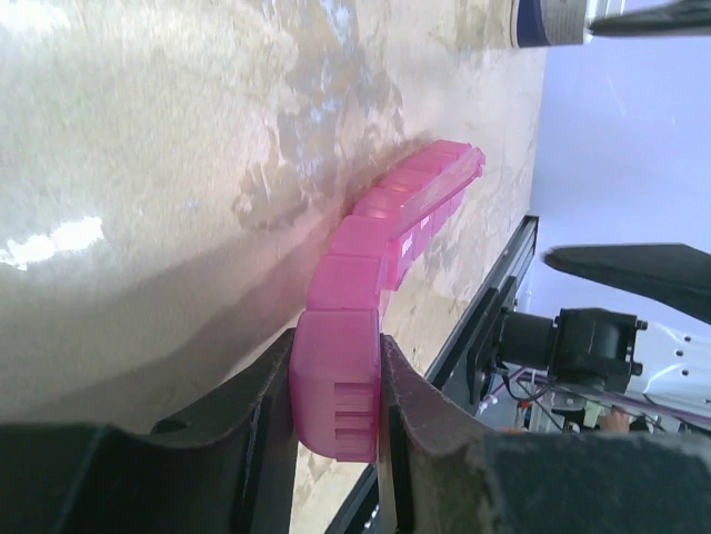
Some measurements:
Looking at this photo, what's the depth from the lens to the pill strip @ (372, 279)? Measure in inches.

5.3

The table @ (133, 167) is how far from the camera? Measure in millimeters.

102

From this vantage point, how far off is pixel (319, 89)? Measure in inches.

6.3

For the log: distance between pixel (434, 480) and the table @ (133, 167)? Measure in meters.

0.097

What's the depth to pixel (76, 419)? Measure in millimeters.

100

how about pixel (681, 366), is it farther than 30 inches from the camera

No

